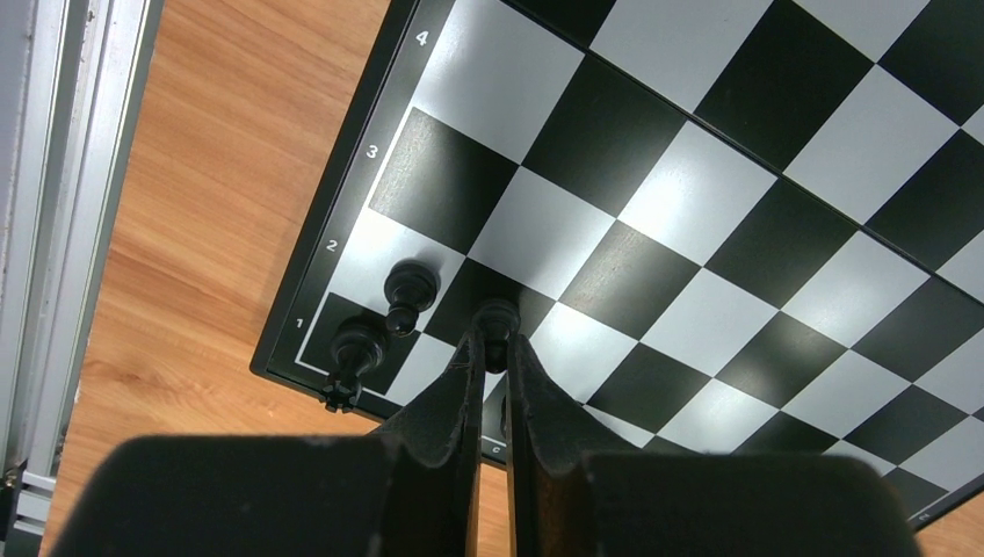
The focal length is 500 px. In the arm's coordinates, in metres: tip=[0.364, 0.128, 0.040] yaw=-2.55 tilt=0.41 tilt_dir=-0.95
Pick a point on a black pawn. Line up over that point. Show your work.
Black pawn: pixel (411, 287)
Where the gripper would land: (496, 328)
Offset right in the image ≈ -0.025 m
Offset up in the image ≈ 0.015 m
Image right, in the arm's axes = (cos(yaw), sin(yaw)) = (cos(-2.55), sin(-2.55)) = (-0.830, -0.558)
Image up, in the arm's axes = (-sin(yaw), cos(yaw)) = (0.558, -0.830)
Move = offset right × image right + offset up × image up = -0.025 × (-0.830, -0.558) + 0.015 × (0.558, -0.830) = (0.029, 0.002) m
Goal = tip + move = (0.364, 0.128) + (0.029, 0.002) = (0.393, 0.130) m
Length of the move = √(0.029² + 0.002²) = 0.029 m
Lined up already (within 0.02 m)? 0.029 ≥ 0.02, so no
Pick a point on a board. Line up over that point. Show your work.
Board: pixel (681, 171)
Where the gripper would land: (496, 328)
Offset right in the image ≈ 0.049 m
Offset up in the image ≈ 0.050 m
Image right, in the arm's axes = (cos(yaw), sin(yaw)) = (cos(-2.55), sin(-2.55)) = (-0.830, -0.558)
Image up, in the arm's axes = (-sin(yaw), cos(yaw)) = (0.558, -0.830)
Move = offset right × image right + offset up × image up = 0.049 × (-0.830, -0.558) + 0.050 × (0.558, -0.830) = (-0.013, -0.069) m
Goal = tip + move = (0.364, 0.128) + (-0.013, -0.069) = (0.351, 0.059) m
Length of the move = √((-0.013)² + (-0.069)²) = 0.070 m
Lined up already (within 0.02 m)? 0.070 ≥ 0.02, so no
